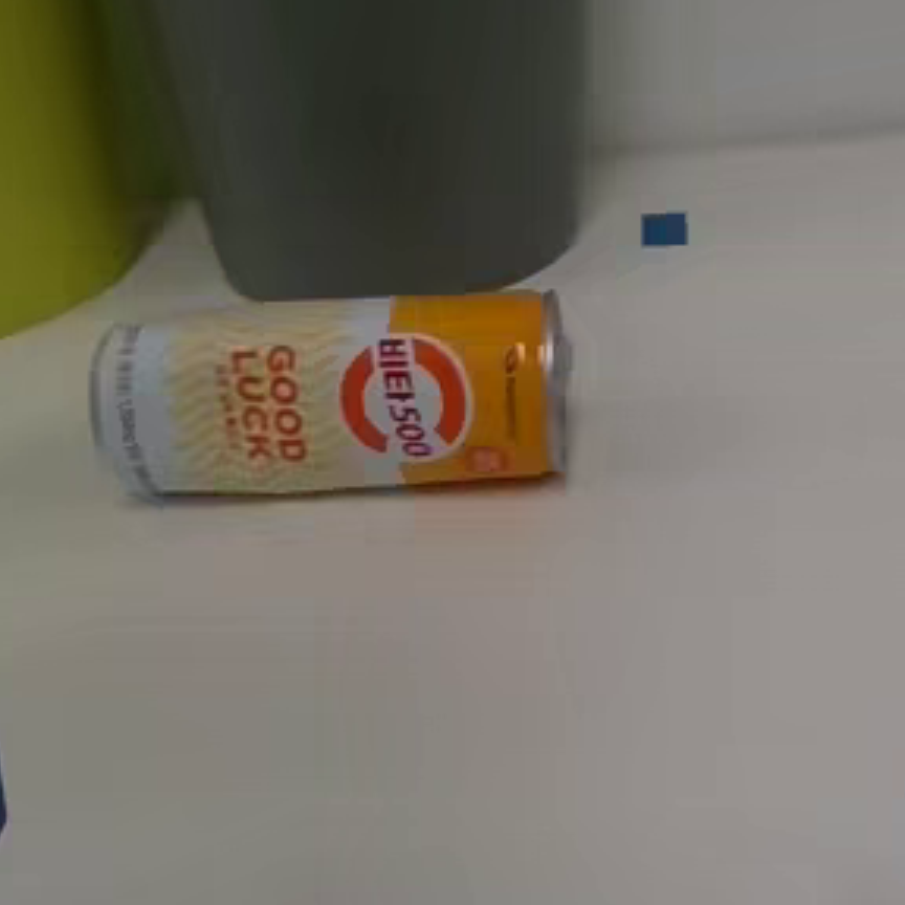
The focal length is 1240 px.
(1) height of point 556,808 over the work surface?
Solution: It's 0 millimeters up.
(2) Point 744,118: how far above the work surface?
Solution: It's 15 millimeters up.
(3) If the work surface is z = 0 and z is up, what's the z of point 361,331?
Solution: It's 52 millimeters up.
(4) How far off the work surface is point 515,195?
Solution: Its height is 35 millimeters.
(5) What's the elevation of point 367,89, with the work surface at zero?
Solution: It's 87 millimeters up.
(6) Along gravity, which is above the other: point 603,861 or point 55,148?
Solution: It's point 55,148.
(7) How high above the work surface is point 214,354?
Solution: It's 50 millimeters up.
